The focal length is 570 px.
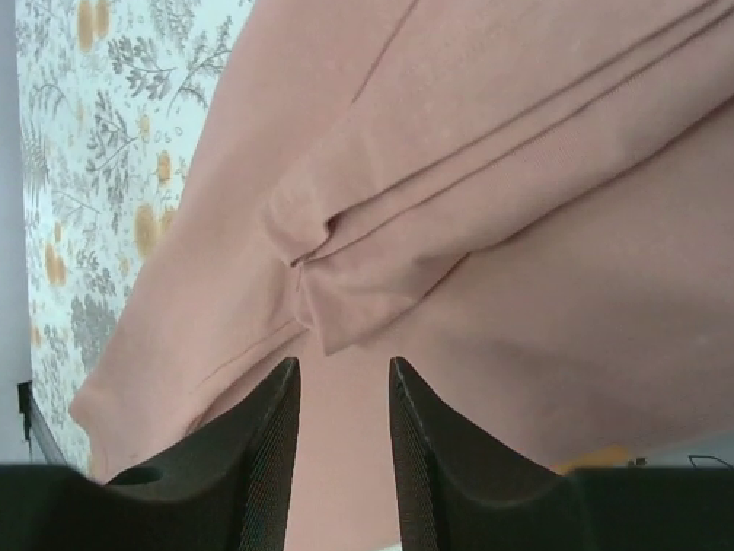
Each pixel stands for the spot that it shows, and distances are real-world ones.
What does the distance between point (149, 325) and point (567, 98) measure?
29.9 centimetres

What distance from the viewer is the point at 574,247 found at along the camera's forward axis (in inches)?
6.01

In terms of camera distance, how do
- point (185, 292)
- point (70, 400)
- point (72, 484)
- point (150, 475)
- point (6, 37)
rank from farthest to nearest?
point (6, 37) → point (70, 400) → point (185, 292) → point (150, 475) → point (72, 484)

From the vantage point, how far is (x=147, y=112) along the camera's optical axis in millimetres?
353

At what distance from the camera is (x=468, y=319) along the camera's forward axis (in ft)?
0.593

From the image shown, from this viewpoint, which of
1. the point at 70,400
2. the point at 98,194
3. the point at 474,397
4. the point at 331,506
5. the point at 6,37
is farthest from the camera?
the point at 6,37

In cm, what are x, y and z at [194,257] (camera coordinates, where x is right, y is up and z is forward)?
(-8.6, 0.9, 28.2)

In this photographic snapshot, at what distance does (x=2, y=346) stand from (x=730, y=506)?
86.0 centimetres

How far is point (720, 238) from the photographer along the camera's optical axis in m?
0.127

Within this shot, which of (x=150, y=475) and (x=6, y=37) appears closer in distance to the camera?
(x=150, y=475)

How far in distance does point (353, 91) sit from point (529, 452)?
12.8 cm

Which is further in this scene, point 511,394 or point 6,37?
point 6,37

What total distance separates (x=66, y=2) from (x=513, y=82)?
44.7 centimetres

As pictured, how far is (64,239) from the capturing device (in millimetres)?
530

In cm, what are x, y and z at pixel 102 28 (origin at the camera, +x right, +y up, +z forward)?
(-18.6, 17.4, 40.0)

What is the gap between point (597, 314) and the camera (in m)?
0.149

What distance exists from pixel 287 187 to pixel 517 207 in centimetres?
7.8

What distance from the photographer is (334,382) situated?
23.4 cm

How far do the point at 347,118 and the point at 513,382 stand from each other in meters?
0.097

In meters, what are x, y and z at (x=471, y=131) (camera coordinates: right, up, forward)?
(0.028, 0.039, 0.159)

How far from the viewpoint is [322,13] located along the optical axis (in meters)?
0.192

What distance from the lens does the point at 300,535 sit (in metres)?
0.261

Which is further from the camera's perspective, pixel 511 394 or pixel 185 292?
pixel 185 292
